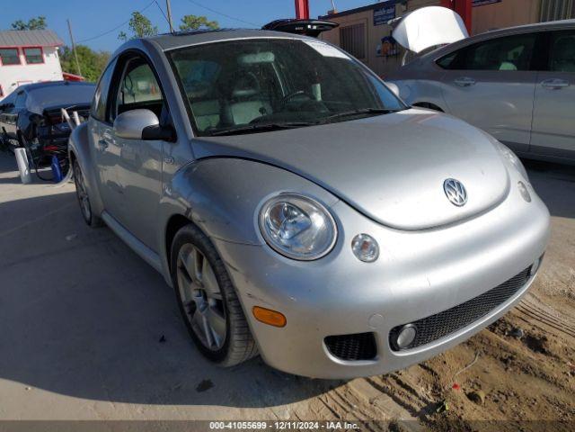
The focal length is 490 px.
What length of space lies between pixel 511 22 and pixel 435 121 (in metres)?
9.54

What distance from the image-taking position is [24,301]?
11.2ft

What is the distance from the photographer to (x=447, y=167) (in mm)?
2229

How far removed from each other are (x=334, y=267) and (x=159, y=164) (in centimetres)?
131

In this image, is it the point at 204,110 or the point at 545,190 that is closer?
the point at 204,110

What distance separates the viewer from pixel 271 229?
1936 millimetres

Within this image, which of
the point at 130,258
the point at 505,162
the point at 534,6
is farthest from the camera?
the point at 534,6

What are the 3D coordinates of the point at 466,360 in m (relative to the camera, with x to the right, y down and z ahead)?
(0.87, 0.70, 2.38)

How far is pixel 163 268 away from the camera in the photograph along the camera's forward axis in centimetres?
279

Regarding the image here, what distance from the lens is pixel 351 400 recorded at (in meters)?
2.20

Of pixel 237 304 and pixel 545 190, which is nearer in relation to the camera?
pixel 237 304

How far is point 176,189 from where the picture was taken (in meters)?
2.40

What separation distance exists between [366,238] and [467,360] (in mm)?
970

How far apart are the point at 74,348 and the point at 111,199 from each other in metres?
1.26

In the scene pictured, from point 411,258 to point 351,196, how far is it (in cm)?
34

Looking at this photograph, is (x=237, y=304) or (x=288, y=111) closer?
(x=237, y=304)

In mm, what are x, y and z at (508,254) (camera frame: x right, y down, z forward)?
(937, 162, 2078)

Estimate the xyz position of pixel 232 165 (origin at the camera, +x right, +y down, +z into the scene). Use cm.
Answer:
(-25, -23, 224)

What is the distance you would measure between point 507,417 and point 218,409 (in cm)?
123

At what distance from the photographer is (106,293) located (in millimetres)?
3404

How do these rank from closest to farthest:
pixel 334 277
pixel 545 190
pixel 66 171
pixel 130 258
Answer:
pixel 334 277 → pixel 130 258 → pixel 545 190 → pixel 66 171

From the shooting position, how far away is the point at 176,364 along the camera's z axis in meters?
2.55

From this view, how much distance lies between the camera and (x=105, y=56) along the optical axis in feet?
237
